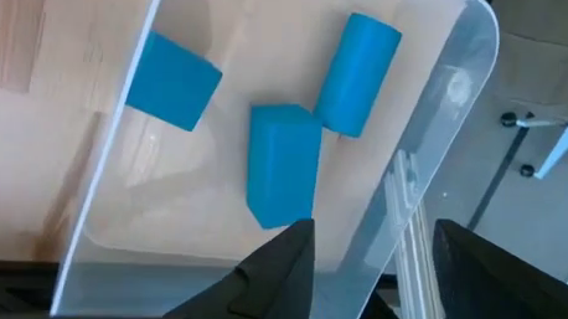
In a frame centered on the small blue block near <176, 78> with image x pointing right, is the x coordinate of the blue bar block near <370, 37> negative or positive?
1) positive
2) negative
1) positive
Imagine looking back at the camera from the far side of the scene. Would the blue bar block near <370, 37> be on your right or left compared to the small blue block near <176, 78>?
1) right
2) left
2) left
